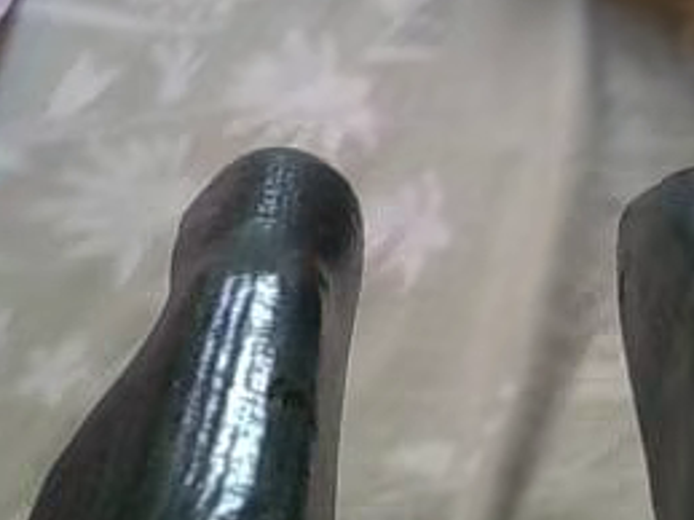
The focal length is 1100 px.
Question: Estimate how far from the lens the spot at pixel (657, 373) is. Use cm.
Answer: 8.8

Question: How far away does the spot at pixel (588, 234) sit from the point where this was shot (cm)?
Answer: 49.9

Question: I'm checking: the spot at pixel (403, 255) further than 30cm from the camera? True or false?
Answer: True

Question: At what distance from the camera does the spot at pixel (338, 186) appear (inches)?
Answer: 3.8

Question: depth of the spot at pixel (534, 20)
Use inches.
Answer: 23.4

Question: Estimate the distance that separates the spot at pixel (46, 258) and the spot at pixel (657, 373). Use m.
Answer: 0.421

